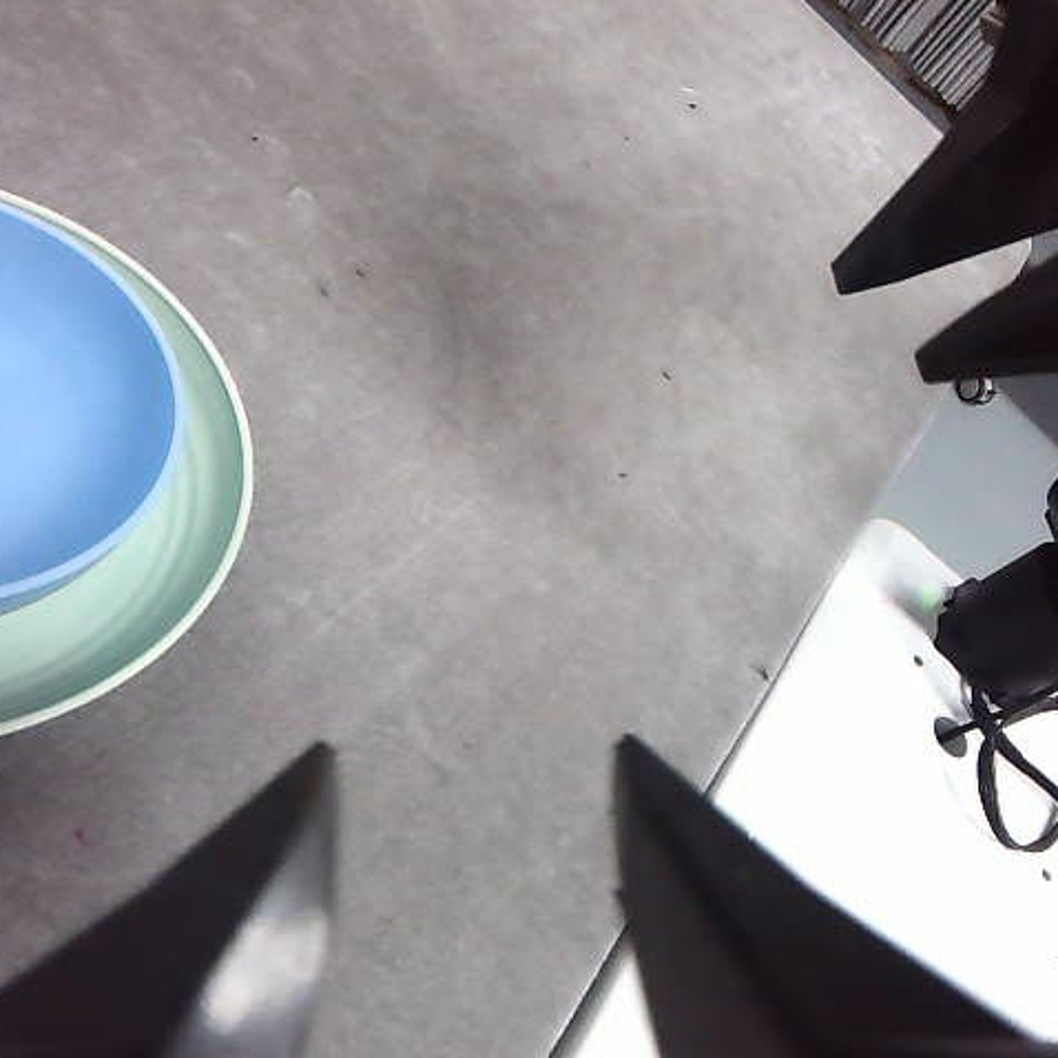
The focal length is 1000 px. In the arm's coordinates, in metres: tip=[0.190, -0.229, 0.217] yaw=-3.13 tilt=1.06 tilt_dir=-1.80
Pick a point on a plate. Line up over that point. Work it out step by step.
Plate: pixel (164, 594)
Spot straight below the gripper: below the picture
Offset right in the picture ≈ -0.036 m
Offset up in the picture ≈ 0.104 m
Picture right, in the arm's axes = (cos(yaw), sin(yaw)) = (cos(-3.13), sin(-3.13)) = (-1.000, -0.012)
Picture up, in the arm's axes = (-sin(yaw), cos(yaw)) = (0.012, -1.000)
Move = offset right × picture right + offset up × picture up = -0.036 × (-1.000, -0.012) + 0.104 × (0.012, -1.000) = (0.037, -0.104) m
Target = tip + move = (0.190, -0.229) + (0.037, -0.104) = (0.227, -0.333) m
Length of the move = √(0.037² + (-0.104)²) = 0.110 m
Lined up before the move (within 0.02 m)? 0.110 ≥ 0.02, so no
